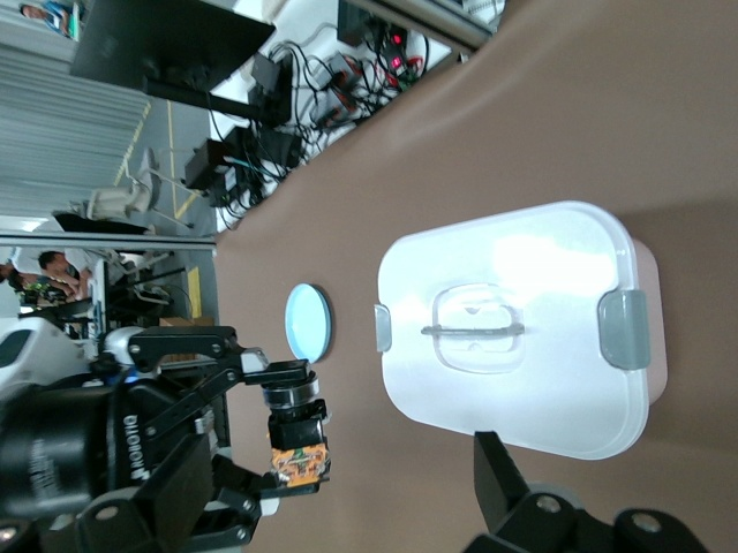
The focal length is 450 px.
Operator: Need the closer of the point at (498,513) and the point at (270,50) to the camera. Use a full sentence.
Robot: Between the point at (498,513) and the point at (270,50), the one that comes first in depth is the point at (498,513).
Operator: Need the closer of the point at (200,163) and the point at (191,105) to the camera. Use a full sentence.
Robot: Between the point at (200,163) and the point at (191,105), the one that comes first in depth is the point at (191,105).
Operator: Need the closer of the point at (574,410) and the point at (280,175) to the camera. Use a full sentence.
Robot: Between the point at (574,410) and the point at (280,175), the one that comes first in depth is the point at (574,410).
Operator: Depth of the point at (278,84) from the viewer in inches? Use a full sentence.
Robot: The camera is separated from the point at (278,84) by 44.7in.
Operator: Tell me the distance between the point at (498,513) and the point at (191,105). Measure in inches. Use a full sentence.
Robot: A straight line from the point at (498,513) to the point at (191,105) would be 48.0in long.
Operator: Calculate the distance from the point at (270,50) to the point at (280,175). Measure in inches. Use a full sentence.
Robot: A straight line from the point at (270,50) to the point at (280,175) would be 13.9in long.
